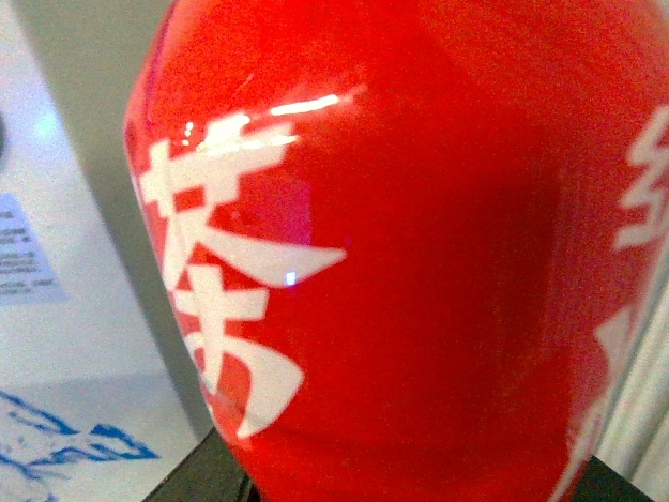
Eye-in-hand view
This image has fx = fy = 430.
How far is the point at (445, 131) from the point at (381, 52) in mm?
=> 21 mm
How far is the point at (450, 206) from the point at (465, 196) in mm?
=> 3 mm
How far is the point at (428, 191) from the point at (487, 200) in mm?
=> 12 mm
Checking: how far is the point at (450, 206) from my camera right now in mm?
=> 83 mm
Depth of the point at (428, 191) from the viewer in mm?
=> 83 mm
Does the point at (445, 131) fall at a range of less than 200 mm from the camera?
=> yes
